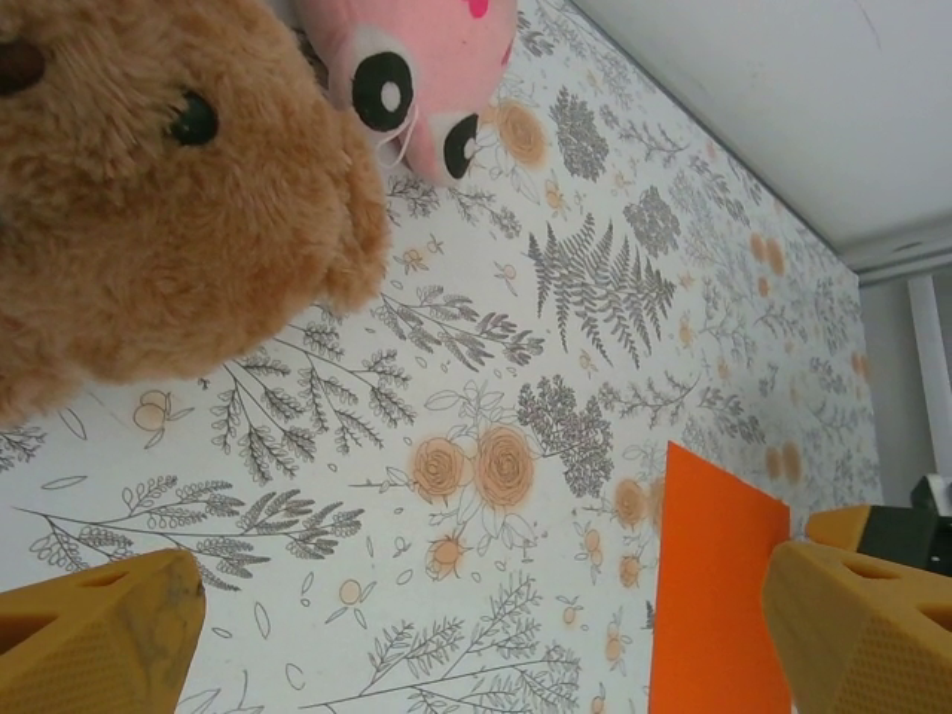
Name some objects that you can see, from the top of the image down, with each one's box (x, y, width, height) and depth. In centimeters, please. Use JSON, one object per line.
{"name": "pink plush toy", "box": [298, 0, 220, 184], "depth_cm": 22.3}
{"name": "brown teddy bear", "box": [0, 0, 390, 425], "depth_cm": 12.9}
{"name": "orange box", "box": [649, 443, 142, 271], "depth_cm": 39.1}

